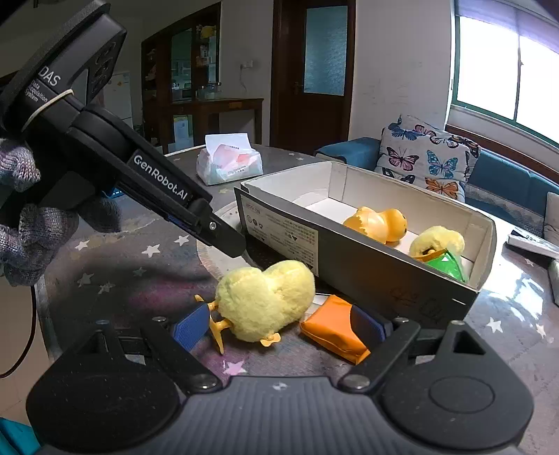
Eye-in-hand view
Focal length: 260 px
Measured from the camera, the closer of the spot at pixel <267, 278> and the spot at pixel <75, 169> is the spot at pixel <75, 169>.
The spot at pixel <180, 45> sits 301.0 cm from the camera.
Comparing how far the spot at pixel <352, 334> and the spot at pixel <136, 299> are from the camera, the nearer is the spot at pixel <352, 334>.
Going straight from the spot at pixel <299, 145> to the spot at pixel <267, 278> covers 258.1 cm.
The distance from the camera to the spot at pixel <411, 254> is 25.4 cm.
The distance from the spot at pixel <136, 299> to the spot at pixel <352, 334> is 20.3 cm.
